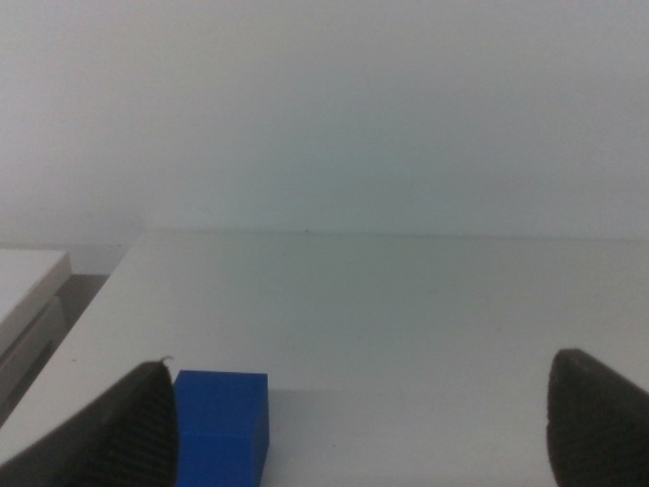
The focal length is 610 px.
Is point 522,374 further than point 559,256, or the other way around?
point 559,256

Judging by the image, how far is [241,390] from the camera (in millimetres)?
334

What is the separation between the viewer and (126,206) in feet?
2.09

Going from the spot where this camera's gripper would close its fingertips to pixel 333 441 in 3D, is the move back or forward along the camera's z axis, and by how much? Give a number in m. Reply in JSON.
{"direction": "forward", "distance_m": 0.255}

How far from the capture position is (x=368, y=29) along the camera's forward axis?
549mm

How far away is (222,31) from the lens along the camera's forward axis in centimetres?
55.8

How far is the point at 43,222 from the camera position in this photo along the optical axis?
2.134 feet

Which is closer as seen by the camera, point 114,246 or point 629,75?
point 629,75

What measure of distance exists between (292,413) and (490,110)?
1.127ft

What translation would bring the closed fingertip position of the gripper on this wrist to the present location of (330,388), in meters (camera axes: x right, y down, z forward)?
(-0.003, 0.068, 0.299)

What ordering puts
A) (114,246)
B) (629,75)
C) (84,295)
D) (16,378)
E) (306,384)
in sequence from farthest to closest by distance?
(114,246)
(84,295)
(629,75)
(16,378)
(306,384)

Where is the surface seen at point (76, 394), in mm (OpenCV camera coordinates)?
(-164, 100, 413)

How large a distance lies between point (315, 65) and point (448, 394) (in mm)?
320

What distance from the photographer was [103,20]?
56.0 centimetres

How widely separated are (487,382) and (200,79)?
0.37 meters

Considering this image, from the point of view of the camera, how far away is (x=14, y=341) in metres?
0.50

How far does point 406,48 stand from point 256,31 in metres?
0.14

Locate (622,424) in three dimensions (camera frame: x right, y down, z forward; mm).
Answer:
(44, 27, 90)

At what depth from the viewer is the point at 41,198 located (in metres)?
0.64

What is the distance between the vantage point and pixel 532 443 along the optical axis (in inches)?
14.68

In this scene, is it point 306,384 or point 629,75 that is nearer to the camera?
point 306,384

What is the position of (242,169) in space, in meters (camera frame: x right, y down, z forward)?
(-0.081, -0.074, 0.613)

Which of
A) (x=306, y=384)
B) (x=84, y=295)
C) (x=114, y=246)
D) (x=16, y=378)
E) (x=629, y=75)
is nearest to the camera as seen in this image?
(x=306, y=384)

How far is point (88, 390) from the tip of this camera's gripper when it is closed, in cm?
34.7

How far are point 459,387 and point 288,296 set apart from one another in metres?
0.17

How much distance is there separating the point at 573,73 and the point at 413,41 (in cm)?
15.1

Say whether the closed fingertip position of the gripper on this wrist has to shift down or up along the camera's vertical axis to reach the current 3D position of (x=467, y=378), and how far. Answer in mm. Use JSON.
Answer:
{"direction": "down", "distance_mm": 63}
